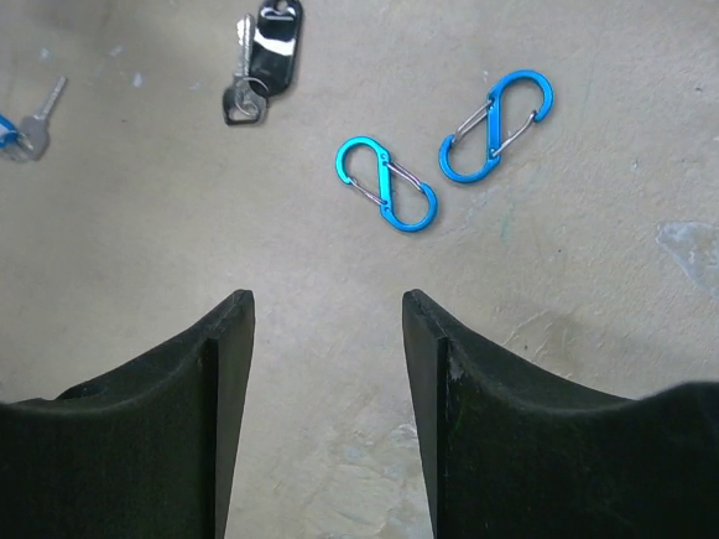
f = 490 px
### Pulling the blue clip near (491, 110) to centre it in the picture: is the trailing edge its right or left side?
Right.

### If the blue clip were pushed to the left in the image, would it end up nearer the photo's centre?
Yes.

